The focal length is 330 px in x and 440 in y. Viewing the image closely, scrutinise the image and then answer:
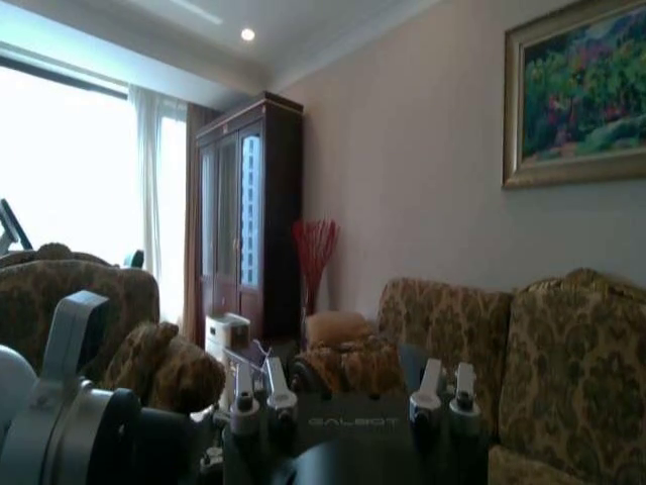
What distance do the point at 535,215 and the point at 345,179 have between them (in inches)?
55.38

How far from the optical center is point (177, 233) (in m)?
4.02

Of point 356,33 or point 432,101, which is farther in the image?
point 356,33

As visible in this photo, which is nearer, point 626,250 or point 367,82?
point 626,250

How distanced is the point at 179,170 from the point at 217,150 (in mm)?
759

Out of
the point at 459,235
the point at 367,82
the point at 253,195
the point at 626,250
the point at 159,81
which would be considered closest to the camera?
the point at 626,250

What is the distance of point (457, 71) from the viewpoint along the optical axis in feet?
6.70

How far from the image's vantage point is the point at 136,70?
10.578 ft

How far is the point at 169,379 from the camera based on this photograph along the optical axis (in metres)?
1.54

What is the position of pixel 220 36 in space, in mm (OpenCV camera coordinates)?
(-1013, -1511, 3137)

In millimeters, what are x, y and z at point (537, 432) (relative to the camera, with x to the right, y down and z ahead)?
(890, 586, 1375)

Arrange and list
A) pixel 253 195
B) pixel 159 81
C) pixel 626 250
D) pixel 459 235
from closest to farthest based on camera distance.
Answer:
1. pixel 626 250
2. pixel 459 235
3. pixel 253 195
4. pixel 159 81

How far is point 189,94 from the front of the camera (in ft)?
12.15

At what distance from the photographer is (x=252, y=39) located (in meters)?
3.15

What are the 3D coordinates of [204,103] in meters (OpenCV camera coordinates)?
(-1.463, -1.293, 3.934)

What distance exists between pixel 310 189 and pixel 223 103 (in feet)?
5.34

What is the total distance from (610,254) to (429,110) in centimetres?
115.6

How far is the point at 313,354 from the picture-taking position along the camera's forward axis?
1.68 m

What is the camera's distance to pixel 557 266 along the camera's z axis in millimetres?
1638

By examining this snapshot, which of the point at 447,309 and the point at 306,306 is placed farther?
the point at 306,306

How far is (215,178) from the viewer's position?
356.3cm

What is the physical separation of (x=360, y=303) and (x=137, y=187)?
9.158 feet

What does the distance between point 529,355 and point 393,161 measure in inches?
51.55
